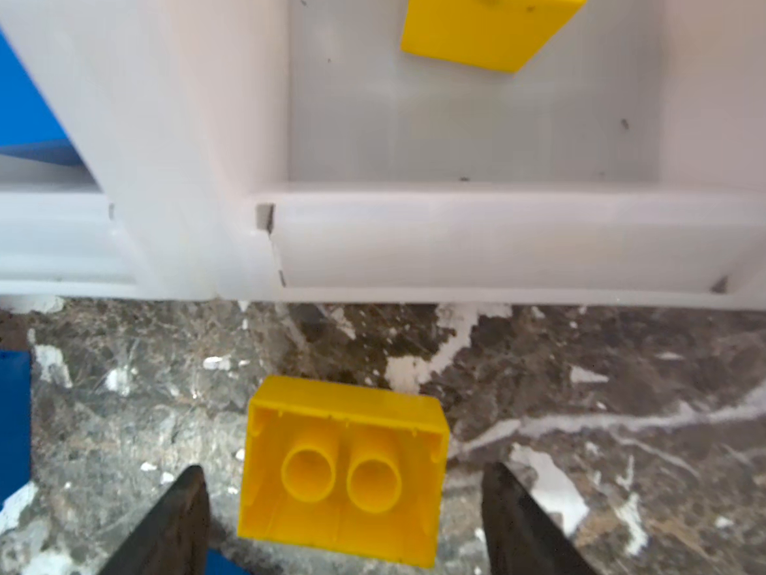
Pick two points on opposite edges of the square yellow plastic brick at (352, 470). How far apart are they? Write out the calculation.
Real size: about 4.7 cm
Endpoints: (245, 455), (442, 484)
Size in pixels = sqrt((442 - 245)^2 + (484 - 455)^2) = 199 px
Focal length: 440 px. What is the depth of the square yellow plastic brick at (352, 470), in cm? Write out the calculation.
Depth = focal length * real size / size in pixels = 440 * 4.7 / 199 = 10.4 cm
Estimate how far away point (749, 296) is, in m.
0.087
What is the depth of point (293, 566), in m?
0.130
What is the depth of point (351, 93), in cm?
12.1
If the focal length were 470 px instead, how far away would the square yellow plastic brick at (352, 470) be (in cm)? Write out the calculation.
Depth = focal length * real size / size in pixels = 470 * 4.7 / 199 = 11.1 cm
